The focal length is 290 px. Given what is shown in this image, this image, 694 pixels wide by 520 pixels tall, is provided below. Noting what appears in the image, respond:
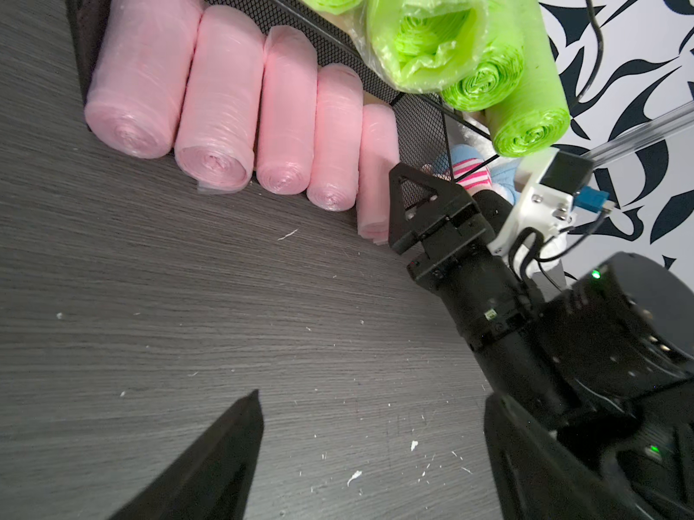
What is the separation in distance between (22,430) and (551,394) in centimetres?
29.2

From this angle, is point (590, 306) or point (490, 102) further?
point (490, 102)

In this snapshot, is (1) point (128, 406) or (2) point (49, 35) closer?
(1) point (128, 406)

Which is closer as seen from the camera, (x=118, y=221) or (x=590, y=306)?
(x=590, y=306)

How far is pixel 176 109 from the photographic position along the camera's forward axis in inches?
8.21

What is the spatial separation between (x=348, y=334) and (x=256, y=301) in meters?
0.10

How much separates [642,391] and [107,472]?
0.29 meters

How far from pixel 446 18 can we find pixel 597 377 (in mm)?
194

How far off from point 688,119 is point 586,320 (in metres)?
0.75

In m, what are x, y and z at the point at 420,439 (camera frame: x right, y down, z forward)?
(0.079, 0.178, 0.309)

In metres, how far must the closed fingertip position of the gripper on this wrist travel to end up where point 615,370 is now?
0.13

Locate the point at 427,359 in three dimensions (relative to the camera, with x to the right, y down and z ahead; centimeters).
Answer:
(9.7, 11.1, 34.4)

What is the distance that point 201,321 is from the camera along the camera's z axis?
22.8cm

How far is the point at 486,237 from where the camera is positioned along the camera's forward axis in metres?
0.20

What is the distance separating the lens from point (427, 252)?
21.0 cm

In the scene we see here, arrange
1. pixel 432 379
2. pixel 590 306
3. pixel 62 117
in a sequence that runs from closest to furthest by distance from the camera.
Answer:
1. pixel 590 306
2. pixel 62 117
3. pixel 432 379

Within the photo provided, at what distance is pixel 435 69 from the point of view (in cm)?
15.8

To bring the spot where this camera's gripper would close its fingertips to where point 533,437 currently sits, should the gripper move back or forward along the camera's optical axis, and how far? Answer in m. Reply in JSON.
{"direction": "back", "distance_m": 0.022}

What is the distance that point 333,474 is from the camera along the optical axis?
252 mm

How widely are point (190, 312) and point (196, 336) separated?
0.056 ft

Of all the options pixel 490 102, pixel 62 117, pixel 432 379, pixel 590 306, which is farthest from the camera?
pixel 432 379

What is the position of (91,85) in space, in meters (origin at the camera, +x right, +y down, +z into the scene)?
(-0.156, -0.101, 0.188)

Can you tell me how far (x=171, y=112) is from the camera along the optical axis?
204mm

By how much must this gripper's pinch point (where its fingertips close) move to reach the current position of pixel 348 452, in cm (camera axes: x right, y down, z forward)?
(-0.5, 11.2, 16.7)

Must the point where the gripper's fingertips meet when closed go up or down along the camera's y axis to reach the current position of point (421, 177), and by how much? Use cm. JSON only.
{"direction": "up", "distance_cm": 10.9}

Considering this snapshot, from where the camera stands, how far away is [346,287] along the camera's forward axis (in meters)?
0.31

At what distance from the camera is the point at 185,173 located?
0.23 metres
